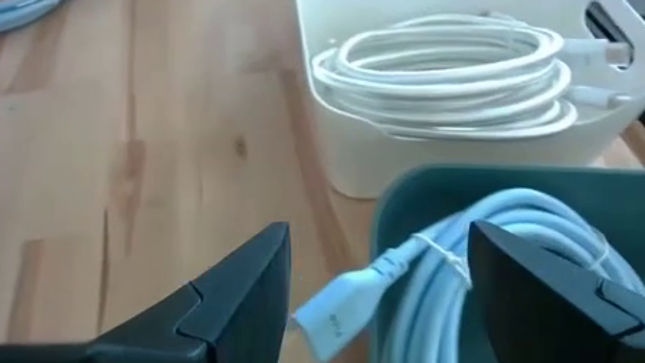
further back: the surface at (357, 337) or the surface at (124, 183) - the surface at (124, 183)
the surface at (519, 84) camera depth - 208mm
straight-line distance the surface at (357, 337) to the surface at (388, 68) - 177mm
estimated 3D distance, the surface at (519, 84) to the surface at (320, 133) - 103mm
